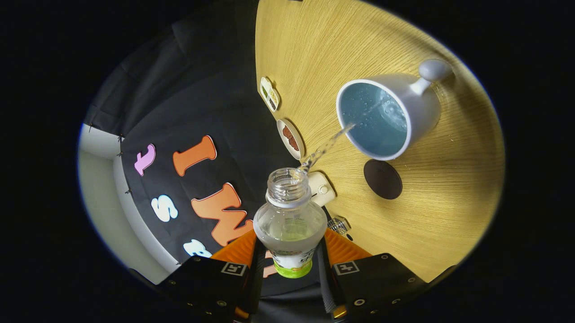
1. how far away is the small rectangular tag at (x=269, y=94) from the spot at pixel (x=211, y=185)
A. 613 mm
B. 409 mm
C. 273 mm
A.
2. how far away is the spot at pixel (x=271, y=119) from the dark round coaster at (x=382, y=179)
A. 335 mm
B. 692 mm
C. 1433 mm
B.
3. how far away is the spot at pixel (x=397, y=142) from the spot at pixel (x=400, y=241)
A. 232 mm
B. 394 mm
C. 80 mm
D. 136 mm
B.
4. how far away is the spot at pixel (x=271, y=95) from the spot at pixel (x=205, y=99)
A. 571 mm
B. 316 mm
A.
